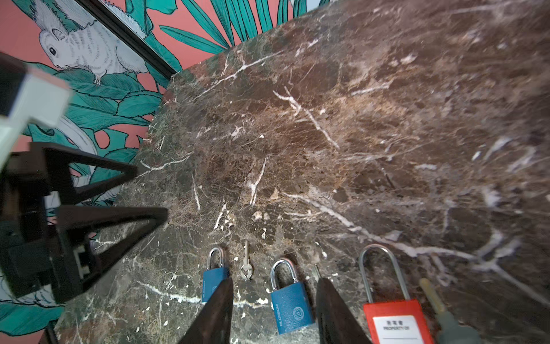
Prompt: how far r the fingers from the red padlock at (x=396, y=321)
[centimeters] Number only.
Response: 11.1

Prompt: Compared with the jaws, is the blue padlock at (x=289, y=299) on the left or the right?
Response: right

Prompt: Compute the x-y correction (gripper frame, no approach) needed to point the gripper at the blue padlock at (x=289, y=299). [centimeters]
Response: 1.8 to the right; 9.7 down

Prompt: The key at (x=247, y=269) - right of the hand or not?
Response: No

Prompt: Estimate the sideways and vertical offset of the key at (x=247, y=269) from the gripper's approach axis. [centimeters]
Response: 2.9 to the left; 11.2 down

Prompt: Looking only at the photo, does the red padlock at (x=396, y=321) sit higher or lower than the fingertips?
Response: Lower

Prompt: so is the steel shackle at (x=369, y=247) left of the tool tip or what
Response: No

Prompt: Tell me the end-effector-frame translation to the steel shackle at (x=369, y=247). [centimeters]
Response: 8.8 to the right; 4.2 down; 6.5 forward

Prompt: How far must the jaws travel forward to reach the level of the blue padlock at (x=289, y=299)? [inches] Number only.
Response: 2.3

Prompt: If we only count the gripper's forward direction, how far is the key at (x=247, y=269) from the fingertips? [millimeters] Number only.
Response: 103

